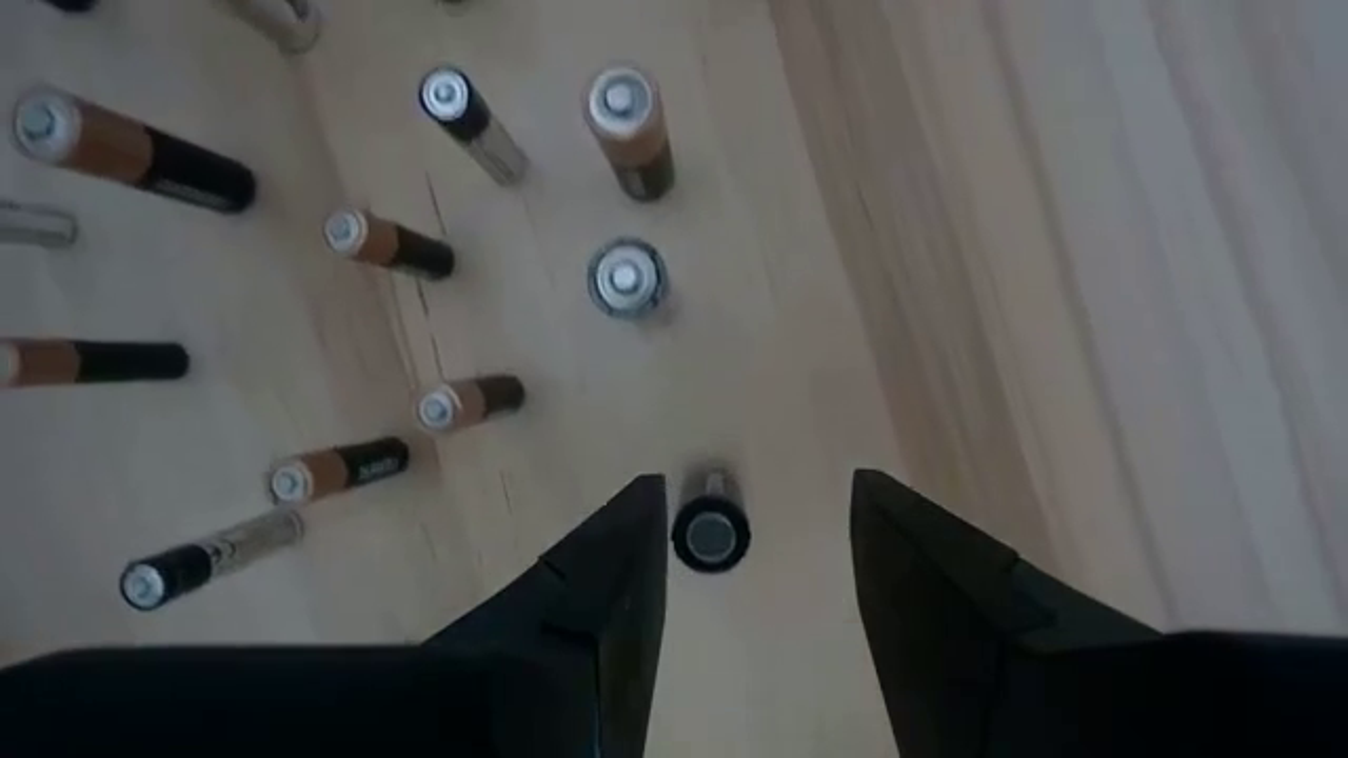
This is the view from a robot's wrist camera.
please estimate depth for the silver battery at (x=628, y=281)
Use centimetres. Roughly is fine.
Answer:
That's 12 centimetres.
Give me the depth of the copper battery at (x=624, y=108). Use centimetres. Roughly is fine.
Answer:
It's 12 centimetres away.
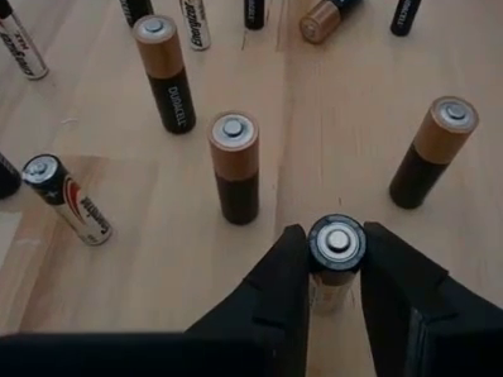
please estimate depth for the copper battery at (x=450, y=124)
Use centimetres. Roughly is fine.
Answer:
That's 12 centimetres.
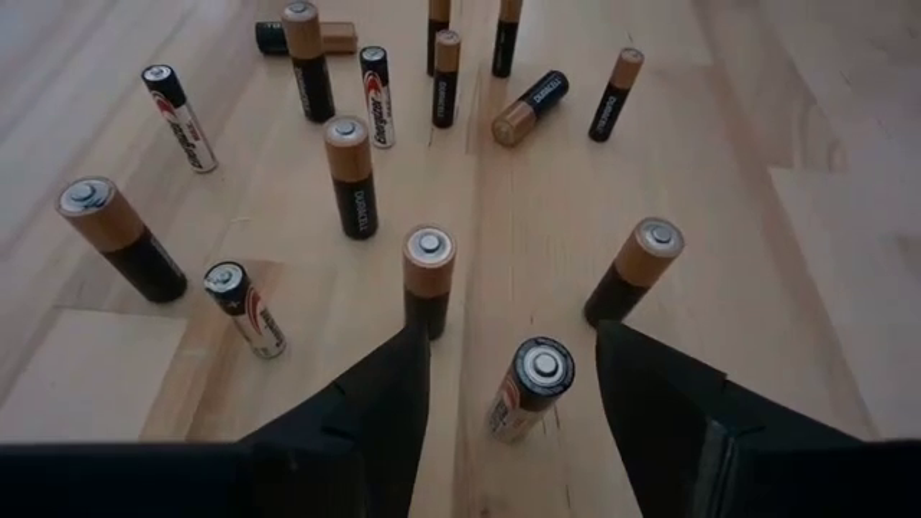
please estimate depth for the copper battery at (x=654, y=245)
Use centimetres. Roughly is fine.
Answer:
That's 13 centimetres.
